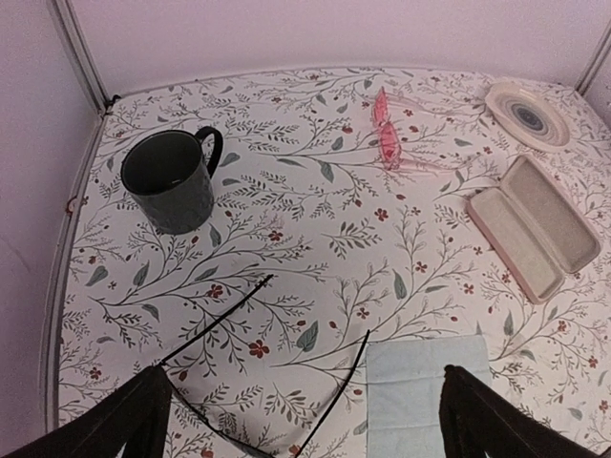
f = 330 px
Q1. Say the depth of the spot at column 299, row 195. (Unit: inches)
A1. Approx. 15.5 inches.

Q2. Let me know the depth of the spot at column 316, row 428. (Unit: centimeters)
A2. Approx. 25.5 centimeters.

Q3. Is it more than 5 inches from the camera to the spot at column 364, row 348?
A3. Yes.

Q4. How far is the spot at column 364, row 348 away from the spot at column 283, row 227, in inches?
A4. Approx. 6.3 inches.

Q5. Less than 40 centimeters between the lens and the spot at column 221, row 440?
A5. Yes.

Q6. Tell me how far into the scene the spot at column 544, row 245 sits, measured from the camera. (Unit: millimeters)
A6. Approx. 339 millimeters.

